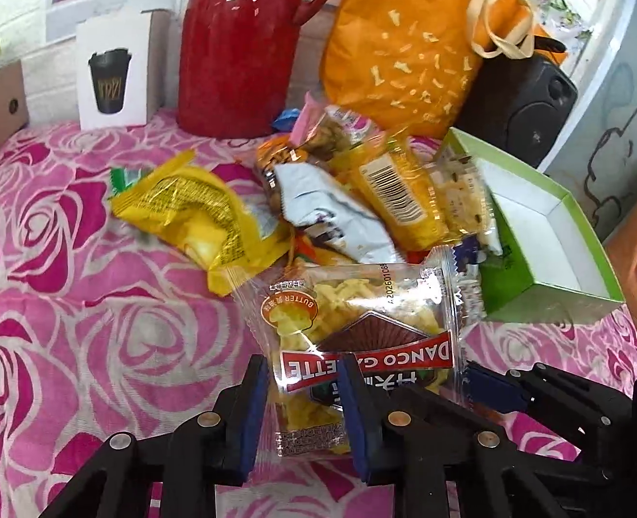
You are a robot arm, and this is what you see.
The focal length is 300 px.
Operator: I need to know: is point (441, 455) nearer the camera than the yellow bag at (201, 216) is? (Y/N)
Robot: Y
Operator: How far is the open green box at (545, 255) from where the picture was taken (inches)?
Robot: 13.4 in
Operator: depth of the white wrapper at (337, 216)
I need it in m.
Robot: 0.183 m
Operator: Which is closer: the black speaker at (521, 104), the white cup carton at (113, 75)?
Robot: the white cup carton
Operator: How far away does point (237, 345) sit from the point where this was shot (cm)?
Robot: 16.0 cm
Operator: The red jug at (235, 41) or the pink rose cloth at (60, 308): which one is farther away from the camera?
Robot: the red jug
